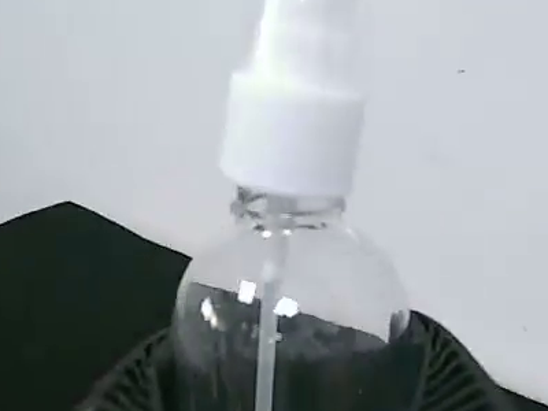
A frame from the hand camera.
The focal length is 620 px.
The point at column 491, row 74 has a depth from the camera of 30.7 cm.
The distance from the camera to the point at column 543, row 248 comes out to 31.1 cm.
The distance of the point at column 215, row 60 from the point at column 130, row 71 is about 8.5 cm.
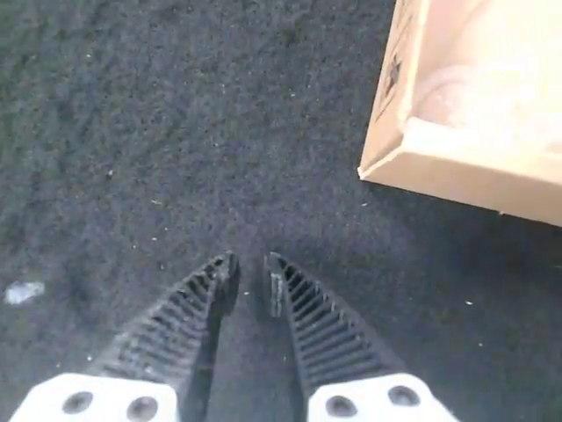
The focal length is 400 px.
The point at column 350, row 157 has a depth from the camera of 14.5 cm.
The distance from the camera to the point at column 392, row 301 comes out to 13.2 cm.
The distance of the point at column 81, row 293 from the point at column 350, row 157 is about 10.5 cm.
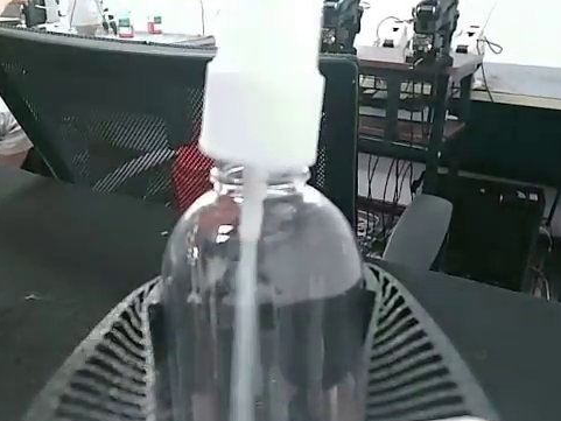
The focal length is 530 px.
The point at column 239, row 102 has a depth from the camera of 9.9 cm.
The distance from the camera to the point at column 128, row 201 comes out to 61.7 cm.
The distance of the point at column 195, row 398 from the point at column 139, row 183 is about 61.1 cm.
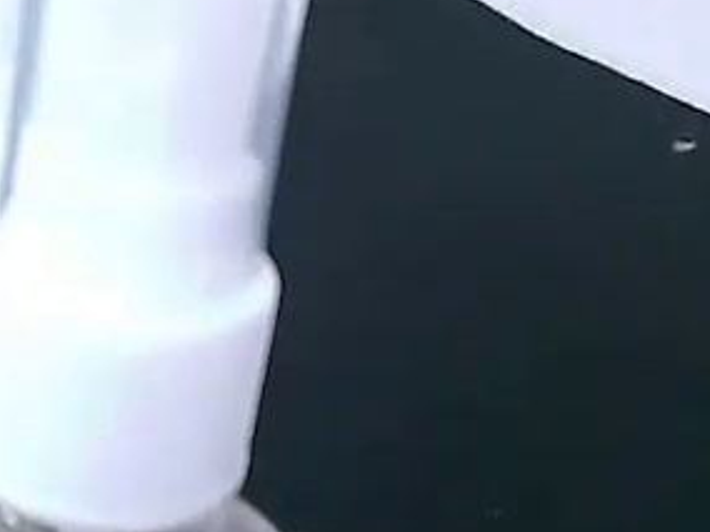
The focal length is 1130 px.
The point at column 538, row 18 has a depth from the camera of 51.2 cm.
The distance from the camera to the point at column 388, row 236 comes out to 36.4 cm.
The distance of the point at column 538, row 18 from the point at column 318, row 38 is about 10.2 cm.
